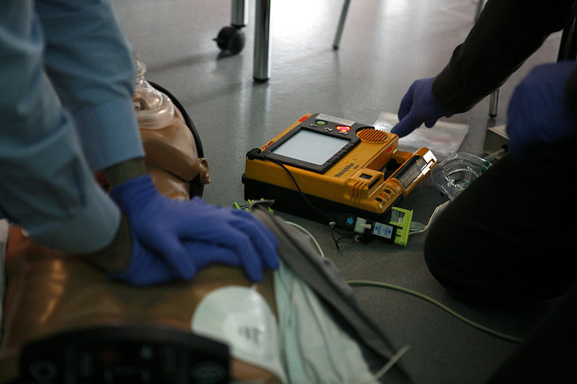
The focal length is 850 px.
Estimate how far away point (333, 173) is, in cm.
114.4
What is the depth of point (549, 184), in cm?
98.0
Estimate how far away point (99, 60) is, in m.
0.880
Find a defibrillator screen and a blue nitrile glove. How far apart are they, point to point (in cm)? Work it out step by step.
Defibrillator screen: at (311, 147), depth ≈ 121.1 cm
Blue nitrile glove: at (187, 235), depth ≈ 88.0 cm
Offset across the image ≈ 17.5 cm
Depth offset = 121.1 − 88.0 = 33.1 cm
Straight-line distance = √(offset across the image² + depth offset²) = √(17.5² + 33.1²) = 37.4 cm
